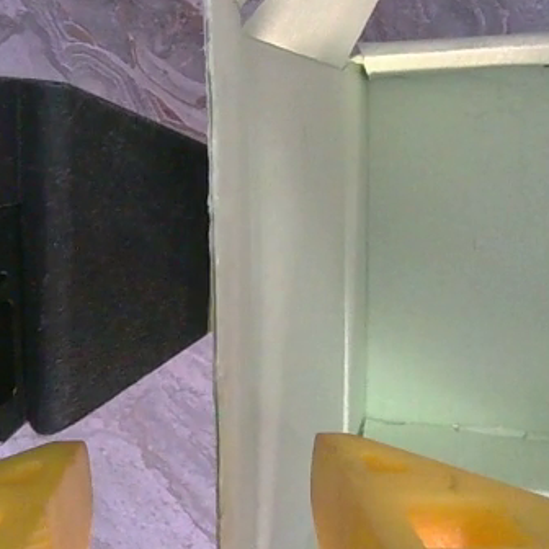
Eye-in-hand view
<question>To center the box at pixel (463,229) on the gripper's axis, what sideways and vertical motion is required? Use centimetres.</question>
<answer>Right 10.2 centimetres, down 3.3 centimetres.</answer>
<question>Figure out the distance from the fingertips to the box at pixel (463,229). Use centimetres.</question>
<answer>Approximately 18.3 centimetres.</answer>
